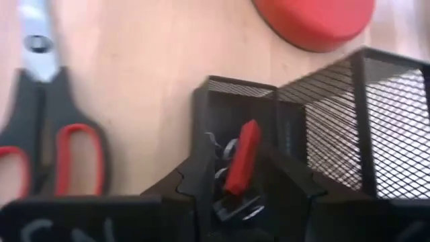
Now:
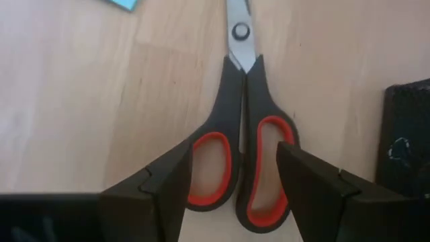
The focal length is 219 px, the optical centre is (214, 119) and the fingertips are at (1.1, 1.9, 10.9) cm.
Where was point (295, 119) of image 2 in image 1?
[107, 126]
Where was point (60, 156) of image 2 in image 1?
out of view
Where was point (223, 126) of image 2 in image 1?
[19, 140]
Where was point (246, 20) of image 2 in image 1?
[45, 33]
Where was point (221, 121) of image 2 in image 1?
[17, 135]
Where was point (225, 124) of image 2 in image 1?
[22, 137]
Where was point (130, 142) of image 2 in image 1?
out of view
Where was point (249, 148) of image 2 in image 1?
[52, 159]
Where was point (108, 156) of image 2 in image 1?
out of view
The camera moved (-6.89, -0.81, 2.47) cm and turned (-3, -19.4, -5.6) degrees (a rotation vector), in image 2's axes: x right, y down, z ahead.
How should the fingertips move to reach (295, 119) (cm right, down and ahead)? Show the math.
Same point in image 1: (107, 126)
Lens distortion: small
Without the rotation = (107, 126) rotated by (3, 19.4, 5.6) degrees = (189, 108)
Disparity in x = 189 - 295 = -106 px
Pixels from centre = 189 - 214 = -25 px
Depth = (focal length * move right - pixels from centre * move ahead) / disparity = (219 * (-6.89) - (-25) * 2.47) / (-106) = (-1508.91 - (-61.75)) / (-106) = -1447.16 / (-106) = 13.7 cm
Right of the camera = (x - centre x) * depth / focal length = (295 - 214) * 13.7 / 219 = 5.1 cm
Down from the camera = (y - centre y) * depth / focal length = (119 - 119) * 13.7 / 219 = 0.0 cm
Offset = (right, down, depth) - fingertips = (5.1, 0.0, 13.7) - (1.1, 1.9, 10.9) = (4.0, -1.9, 2.8) cm
Would closing now pinch that exact spot? no
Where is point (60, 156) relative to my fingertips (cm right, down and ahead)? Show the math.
Same point in image 1: out of view, so can't triangulate
Depth by eye: about 12.9 cm
Right of the camera = (x - centre x) * depth / focal length = (60 - 214) * 12.9 / 219 = -9.1 cm
Down from the camera = (y - centre y) * depth / focal length = (156 - 119) * 12.9 / 219 = 2.2 cm
Offset = (right, down, depth) - fingertips = (-9.1, 2.2, 12.9) - (1.1, 1.9, 10.9) = (-10.2, 0.3, 2.0) cm
Would closing now pinch that exact spot? no
